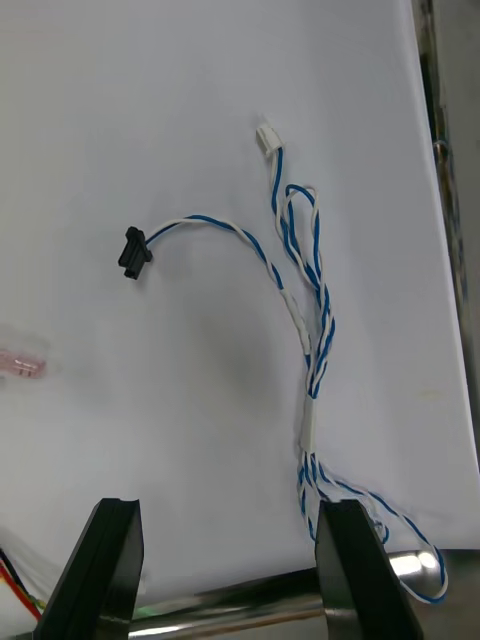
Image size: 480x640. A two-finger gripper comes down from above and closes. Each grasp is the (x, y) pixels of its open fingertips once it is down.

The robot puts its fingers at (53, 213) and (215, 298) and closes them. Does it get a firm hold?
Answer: Yes

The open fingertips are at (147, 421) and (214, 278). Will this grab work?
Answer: No

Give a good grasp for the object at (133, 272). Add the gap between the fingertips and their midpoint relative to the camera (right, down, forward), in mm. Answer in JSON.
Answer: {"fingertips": [[90, 235], [184, 270]], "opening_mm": 28, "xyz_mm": [-27, -19, 114]}

